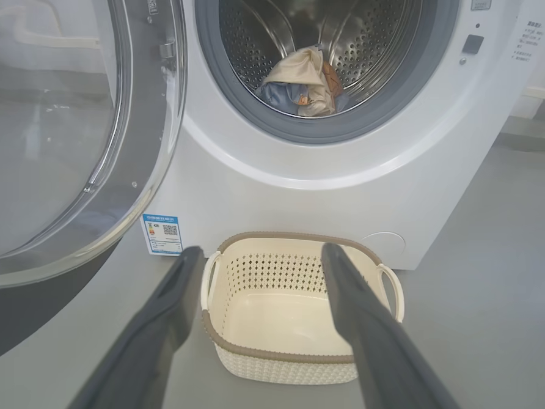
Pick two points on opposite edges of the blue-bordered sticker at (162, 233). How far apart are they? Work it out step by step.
Physical size: about 6.7 cm
Endpoints: (146, 237), (179, 231)
Size in pixels = sqrt((179 - 146)^2 + (237 - 231)^2) = 34 px
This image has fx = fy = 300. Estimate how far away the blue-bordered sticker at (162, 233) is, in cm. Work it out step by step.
Depth = focal length * physical size / size in pixels = 300 * 6.7 / 34 = 59.1 cm
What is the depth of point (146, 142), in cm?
27.6
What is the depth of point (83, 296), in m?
0.542
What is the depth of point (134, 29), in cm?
27.1
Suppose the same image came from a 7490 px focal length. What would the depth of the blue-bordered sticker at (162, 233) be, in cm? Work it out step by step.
Depth = focal length * physical size / size in pixels = 7490 * 6.7 / 34 = 1476.0 cm
